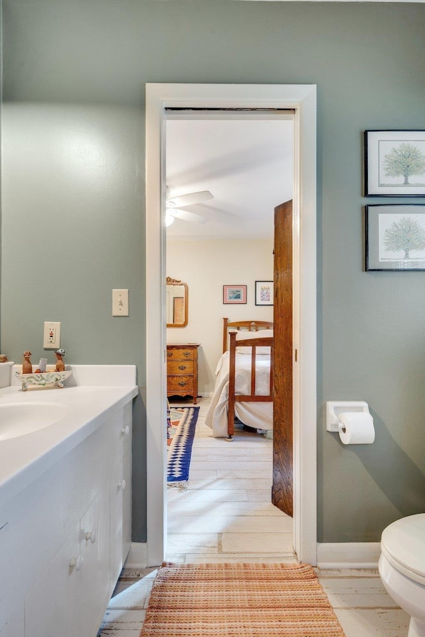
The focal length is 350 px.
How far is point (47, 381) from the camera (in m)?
1.472
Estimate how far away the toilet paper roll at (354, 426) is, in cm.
146.7
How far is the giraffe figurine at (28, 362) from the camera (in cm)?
151.4
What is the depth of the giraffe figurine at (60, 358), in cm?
153.3
